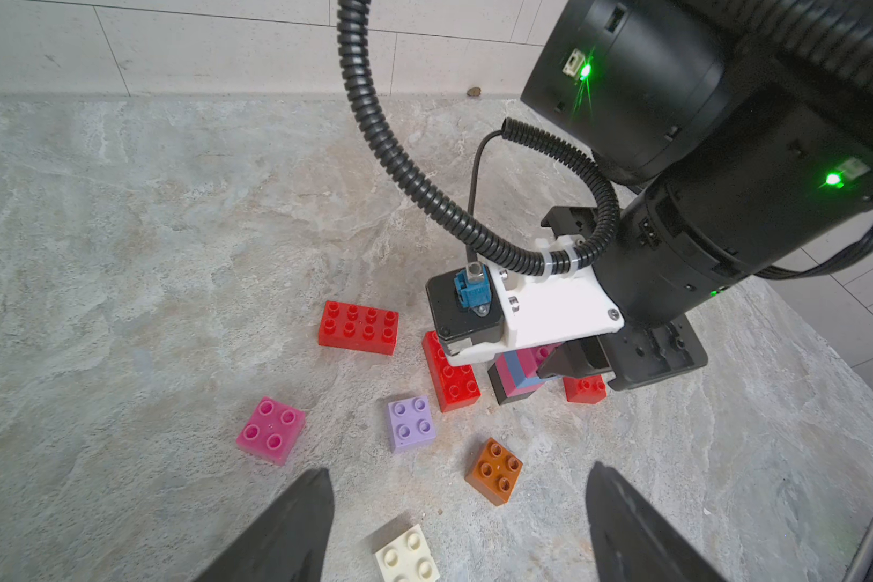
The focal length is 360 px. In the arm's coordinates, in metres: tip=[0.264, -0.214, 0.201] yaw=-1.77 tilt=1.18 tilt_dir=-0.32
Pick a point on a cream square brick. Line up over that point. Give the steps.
Cream square brick: at (407, 553)
Spot straight below the gripper: (382, 545)
Offset right in the image ≈ 0.015 m
Offset up in the image ≈ -0.003 m
Image right, in the arm's axes = (cos(yaw), sin(yaw)) = (cos(-1.77), sin(-1.77)) = (-0.198, -0.980)
Image up, in the arm's axes = (-sin(yaw), cos(yaw)) = (0.980, -0.198)
Move = offset right * image right + offset up * image up = 0.015 * (-0.198, -0.980) + (-0.003) * (0.980, -0.198) = (-0.006, -0.014) m
Goal = tip + move = (0.264, -0.214) + (-0.006, -0.014) = (0.258, -0.228) m
Distance to move = sqrt((-0.006)^2 + (-0.014)^2) = 0.015 m
Lined up before moving (within 0.02 m)? 0.015 < 0.02, so yes
